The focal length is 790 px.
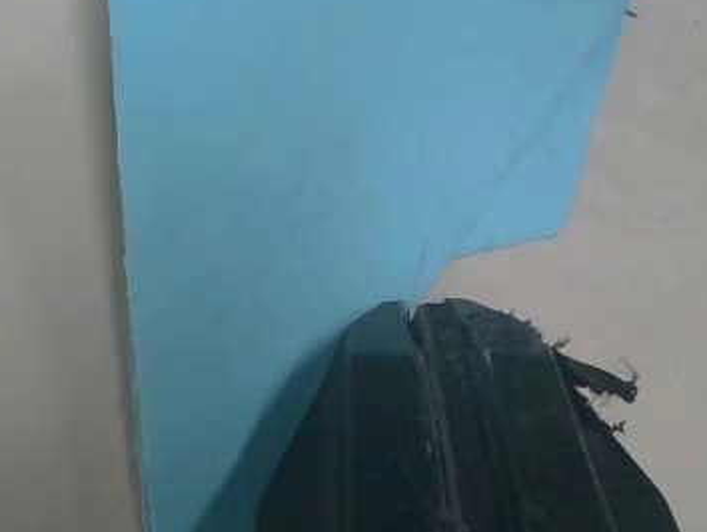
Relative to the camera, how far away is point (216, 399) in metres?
0.083

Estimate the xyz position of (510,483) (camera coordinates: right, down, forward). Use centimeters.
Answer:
(1.2, 1.7, 6.1)

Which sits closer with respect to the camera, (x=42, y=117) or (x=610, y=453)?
(x=610, y=453)

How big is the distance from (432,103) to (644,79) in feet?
0.158

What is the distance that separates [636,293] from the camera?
0.384ft

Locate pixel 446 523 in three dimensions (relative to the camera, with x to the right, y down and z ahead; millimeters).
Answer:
(7, 19, 59)

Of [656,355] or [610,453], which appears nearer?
[610,453]

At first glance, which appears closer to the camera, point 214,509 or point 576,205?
point 214,509

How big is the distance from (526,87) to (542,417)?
6.5 cm

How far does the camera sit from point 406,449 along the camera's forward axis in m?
0.064

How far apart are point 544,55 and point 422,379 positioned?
69mm

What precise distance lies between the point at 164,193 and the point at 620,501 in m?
0.059

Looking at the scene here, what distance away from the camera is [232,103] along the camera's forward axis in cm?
10.0

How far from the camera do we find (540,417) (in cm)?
6.7

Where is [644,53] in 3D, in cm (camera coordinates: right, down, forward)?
(5.2, -3.8, 13.9)

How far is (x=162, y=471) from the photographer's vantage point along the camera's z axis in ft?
0.263

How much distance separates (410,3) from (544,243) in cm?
4.0

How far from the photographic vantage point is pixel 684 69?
0.461 ft

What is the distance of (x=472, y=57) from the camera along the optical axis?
0.116 m

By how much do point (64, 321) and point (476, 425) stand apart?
0.182ft

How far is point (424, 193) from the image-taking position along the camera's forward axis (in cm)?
10.5
